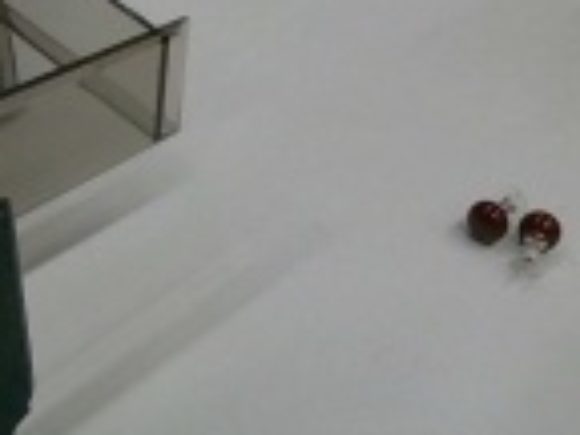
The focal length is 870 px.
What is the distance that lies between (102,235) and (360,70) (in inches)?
4.31

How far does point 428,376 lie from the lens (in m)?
0.20

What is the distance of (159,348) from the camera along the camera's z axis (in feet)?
0.64

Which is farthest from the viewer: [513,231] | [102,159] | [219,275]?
[513,231]

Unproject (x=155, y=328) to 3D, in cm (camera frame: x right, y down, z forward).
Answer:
(-2.9, 2.4, 20.0)

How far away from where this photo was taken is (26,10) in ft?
0.66

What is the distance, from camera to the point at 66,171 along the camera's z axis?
0.18 m

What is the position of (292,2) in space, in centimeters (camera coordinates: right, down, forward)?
(0.1, -7.9, 31.5)

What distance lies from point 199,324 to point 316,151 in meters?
0.07

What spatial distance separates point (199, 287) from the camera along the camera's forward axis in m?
0.21

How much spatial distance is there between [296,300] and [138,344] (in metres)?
0.04

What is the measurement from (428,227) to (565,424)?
2.56 inches

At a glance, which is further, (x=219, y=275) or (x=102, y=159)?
(x=219, y=275)

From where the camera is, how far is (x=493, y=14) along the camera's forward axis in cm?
32.6

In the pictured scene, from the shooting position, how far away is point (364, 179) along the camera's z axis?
0.804 feet

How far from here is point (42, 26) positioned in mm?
199

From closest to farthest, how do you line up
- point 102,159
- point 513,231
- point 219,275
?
point 102,159, point 219,275, point 513,231

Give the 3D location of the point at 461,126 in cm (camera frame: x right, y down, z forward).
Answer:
(5.4, -2.9, 26.9)

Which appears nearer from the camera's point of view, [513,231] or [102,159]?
[102,159]

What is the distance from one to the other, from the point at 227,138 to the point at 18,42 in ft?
0.21

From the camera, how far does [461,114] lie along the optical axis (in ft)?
0.90
